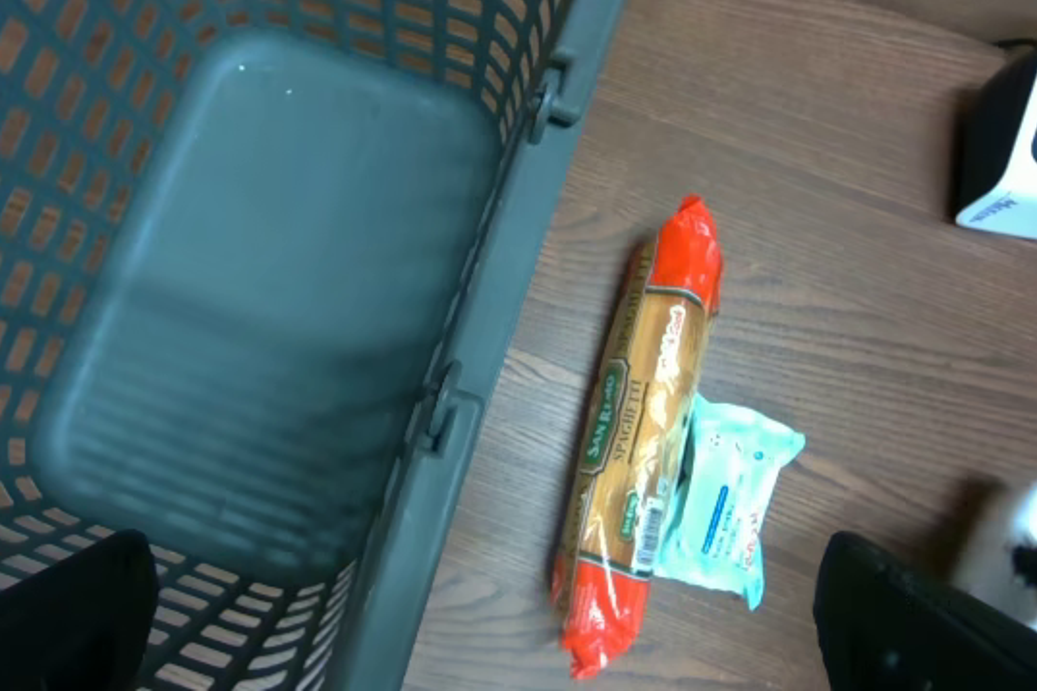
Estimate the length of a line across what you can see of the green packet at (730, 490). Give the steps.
Physical span ≈ 12.2 cm
Edges: (704, 586), (752, 411)
Span in the image = √((752 - 704)² + (586 - 411)²) = 181 px
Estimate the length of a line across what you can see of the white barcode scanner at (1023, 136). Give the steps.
Physical span ≈ 13.0 cm
Edges: (1023, 56), (1023, 236)
Span in the image = 236 - 56 = 180 px
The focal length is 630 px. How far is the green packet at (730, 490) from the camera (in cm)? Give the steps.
Depth = focal length · physical span / span in the image = 630 · 12.2 / 181 = 42.5 cm
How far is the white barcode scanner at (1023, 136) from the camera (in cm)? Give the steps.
Depth = focal length · physical span / span in the image = 630 · 13.0 / 180 = 45.5 cm
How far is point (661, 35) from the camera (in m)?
0.503
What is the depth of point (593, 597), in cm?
37.6
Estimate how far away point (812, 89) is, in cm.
50.2
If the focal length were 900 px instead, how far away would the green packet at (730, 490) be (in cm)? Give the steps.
Depth = focal length · physical span / span in the image = 900 · 12.2 / 181 = 60.7 cm
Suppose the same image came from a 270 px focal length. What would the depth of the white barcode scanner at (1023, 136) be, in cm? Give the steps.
Depth = focal length · physical span / span in the image = 270 · 13.0 / 180 = 19.5 cm
